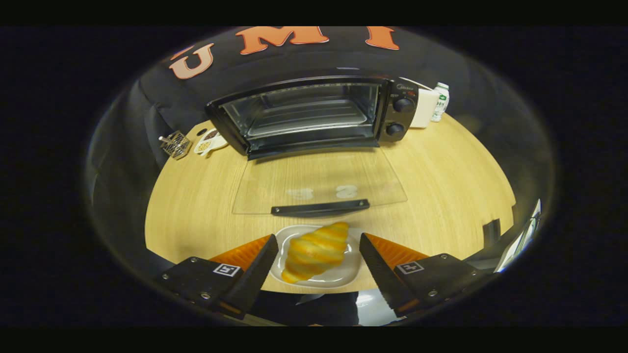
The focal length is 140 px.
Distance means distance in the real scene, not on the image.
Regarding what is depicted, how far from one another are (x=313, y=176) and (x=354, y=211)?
115 mm

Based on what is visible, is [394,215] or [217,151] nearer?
[394,215]

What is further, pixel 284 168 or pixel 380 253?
pixel 284 168

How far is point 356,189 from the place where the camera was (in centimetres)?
27.1

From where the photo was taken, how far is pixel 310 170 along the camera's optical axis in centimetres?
30.6

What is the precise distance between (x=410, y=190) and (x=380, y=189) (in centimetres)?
9.0

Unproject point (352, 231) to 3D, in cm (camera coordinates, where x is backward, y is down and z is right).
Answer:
(-21.5, 7.4, 7.6)

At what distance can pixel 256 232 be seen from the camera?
251mm

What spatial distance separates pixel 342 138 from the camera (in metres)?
0.311

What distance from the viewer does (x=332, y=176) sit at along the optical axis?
292 millimetres

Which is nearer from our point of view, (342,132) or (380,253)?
(380,253)

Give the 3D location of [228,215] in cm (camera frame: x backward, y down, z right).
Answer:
(-27.4, 6.6, -18.3)

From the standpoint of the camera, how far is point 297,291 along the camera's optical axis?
181 millimetres

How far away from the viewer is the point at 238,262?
0.088 metres

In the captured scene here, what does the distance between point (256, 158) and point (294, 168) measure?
0.104 m

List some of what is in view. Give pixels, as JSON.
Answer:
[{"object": "small wire basket", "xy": [175, 144]}, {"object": "croissant", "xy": [315, 251]}, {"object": "toaster oven", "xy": [314, 114]}, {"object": "round wooden tabletop", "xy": [442, 196]}, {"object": "small white plate", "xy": [339, 279]}, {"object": "white box", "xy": [425, 109]}]

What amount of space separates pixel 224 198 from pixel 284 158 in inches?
7.23

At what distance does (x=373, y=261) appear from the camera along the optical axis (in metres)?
0.099
